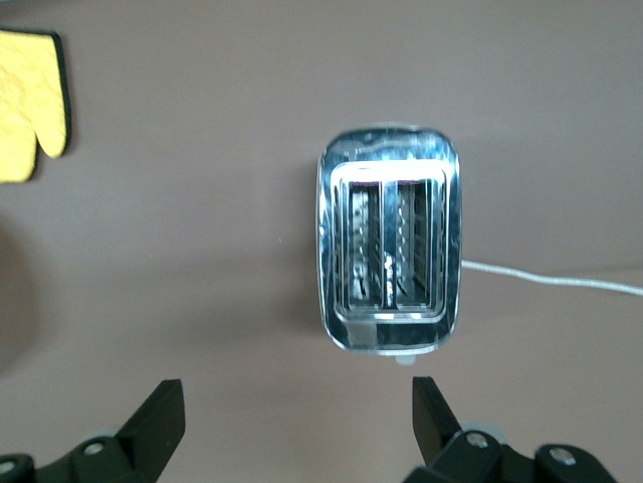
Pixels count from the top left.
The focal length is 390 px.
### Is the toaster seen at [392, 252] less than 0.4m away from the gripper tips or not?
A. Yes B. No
A. Yes

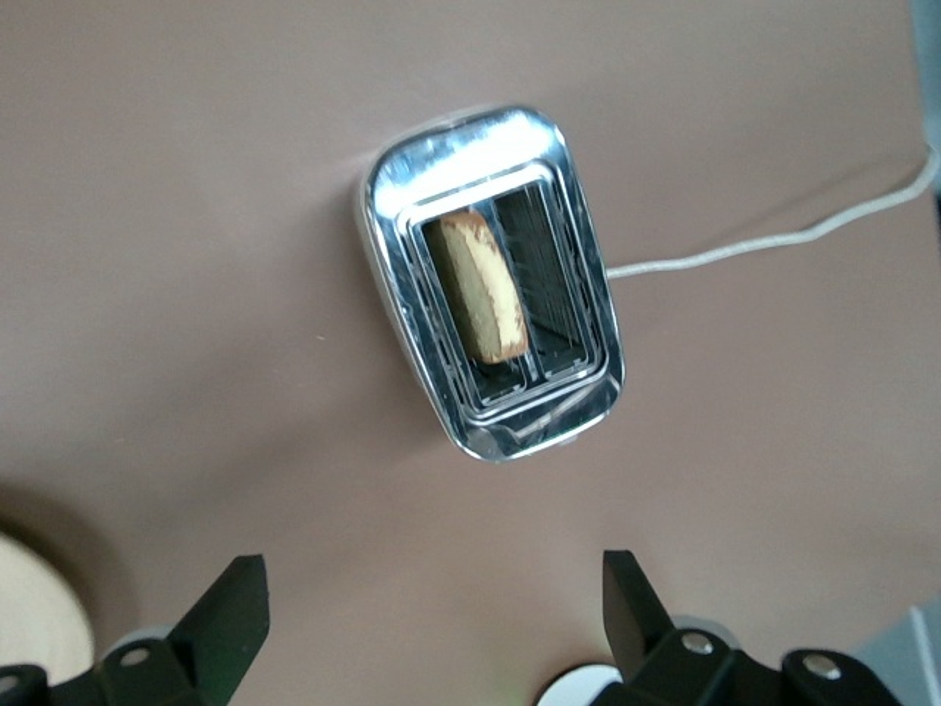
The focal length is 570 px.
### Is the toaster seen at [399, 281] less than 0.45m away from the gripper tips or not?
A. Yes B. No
A. Yes

